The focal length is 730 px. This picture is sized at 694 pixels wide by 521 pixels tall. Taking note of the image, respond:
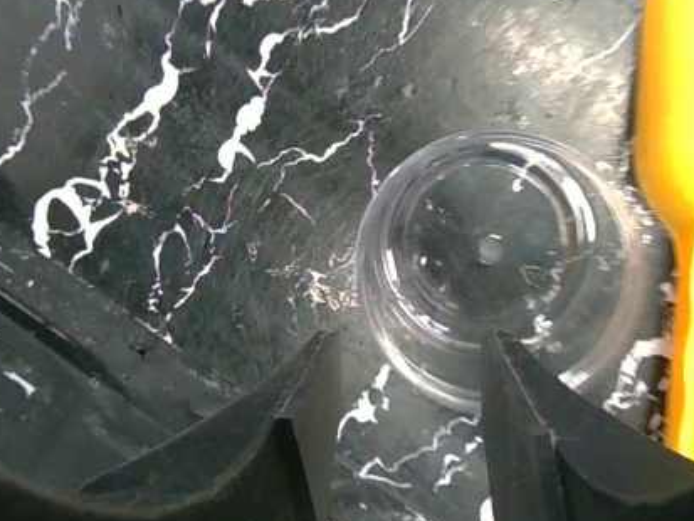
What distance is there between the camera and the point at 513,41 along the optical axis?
250 millimetres

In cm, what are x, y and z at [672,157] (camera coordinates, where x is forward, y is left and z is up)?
(21.9, -10.2, 3.2)

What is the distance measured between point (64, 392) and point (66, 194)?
0.264 feet

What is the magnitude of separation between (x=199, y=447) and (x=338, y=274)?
0.186 meters

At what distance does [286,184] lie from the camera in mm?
272

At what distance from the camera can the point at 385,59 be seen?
0.259m

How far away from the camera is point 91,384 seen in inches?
11.94

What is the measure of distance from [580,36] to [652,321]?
0.106 meters

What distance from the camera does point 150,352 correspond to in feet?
1.004

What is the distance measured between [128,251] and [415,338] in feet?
0.375

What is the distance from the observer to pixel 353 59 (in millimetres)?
261

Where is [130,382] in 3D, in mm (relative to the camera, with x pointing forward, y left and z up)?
(305, 87, -49)

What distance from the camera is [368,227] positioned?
269mm

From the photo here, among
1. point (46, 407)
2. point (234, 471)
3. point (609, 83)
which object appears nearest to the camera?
point (234, 471)

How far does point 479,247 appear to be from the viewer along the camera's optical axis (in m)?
0.260

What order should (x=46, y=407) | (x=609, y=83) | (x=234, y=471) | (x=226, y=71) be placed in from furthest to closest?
1. (x=46, y=407)
2. (x=226, y=71)
3. (x=609, y=83)
4. (x=234, y=471)

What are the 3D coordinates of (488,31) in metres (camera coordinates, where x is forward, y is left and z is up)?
(0.251, -0.050, 0.081)

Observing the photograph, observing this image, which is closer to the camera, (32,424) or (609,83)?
(609,83)

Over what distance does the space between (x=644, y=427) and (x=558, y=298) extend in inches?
2.34

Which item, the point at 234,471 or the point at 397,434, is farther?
the point at 397,434

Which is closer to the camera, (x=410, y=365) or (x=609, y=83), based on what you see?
(x=609, y=83)

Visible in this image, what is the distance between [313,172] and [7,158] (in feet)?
0.387

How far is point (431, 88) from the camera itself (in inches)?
10.15
